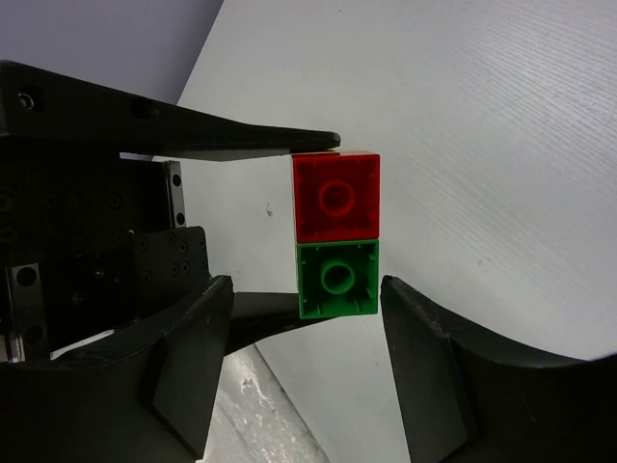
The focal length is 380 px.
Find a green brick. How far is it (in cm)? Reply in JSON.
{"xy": [337, 272], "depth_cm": 15.4}
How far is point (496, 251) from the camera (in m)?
0.305
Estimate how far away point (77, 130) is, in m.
0.121
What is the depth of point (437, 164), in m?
0.339
